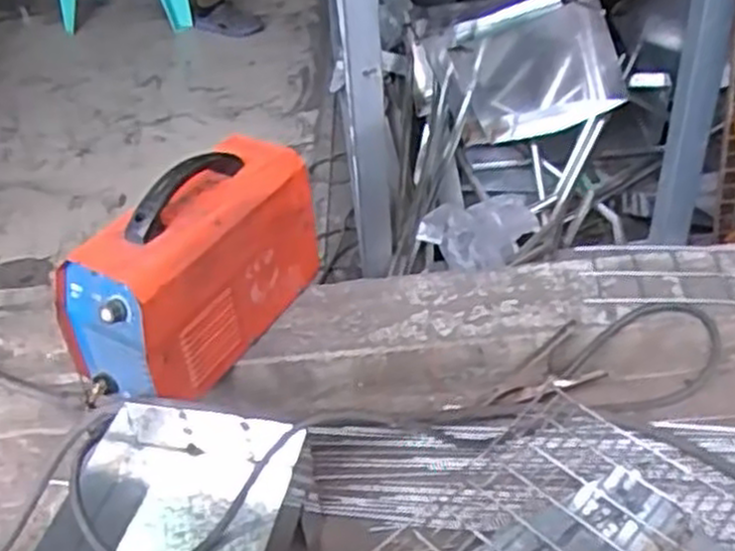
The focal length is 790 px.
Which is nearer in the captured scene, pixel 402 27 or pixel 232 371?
pixel 232 371

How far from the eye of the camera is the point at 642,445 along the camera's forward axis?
99.4 centimetres

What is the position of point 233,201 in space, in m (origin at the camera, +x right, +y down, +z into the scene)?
(-0.161, -0.090, 0.940)

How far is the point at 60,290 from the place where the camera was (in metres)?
0.911

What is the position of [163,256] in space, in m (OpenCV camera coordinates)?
(-0.223, -0.021, 0.853)

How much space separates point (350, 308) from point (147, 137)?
144.0 cm

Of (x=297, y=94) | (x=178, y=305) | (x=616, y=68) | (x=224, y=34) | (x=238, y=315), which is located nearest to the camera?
(x=178, y=305)

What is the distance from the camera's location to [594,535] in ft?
2.404

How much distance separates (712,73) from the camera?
1.253m

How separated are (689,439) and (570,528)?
338 mm

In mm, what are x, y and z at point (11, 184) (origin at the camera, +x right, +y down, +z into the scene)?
(-973, -249, 2113)

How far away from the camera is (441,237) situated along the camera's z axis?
136.0 centimetres

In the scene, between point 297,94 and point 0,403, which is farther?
point 297,94

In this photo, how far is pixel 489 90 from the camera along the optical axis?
1864 millimetres

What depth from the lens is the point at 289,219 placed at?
40.09 inches

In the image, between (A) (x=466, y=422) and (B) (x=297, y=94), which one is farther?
(B) (x=297, y=94)

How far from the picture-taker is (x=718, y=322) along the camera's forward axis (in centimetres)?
103.4

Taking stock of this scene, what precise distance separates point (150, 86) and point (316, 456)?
6.007 ft

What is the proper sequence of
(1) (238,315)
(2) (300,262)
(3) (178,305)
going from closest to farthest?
1. (3) (178,305)
2. (1) (238,315)
3. (2) (300,262)

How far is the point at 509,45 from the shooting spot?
180.2 cm

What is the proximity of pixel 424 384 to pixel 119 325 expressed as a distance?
1.341ft

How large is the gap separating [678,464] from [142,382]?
646 mm

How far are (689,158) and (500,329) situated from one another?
0.552 metres
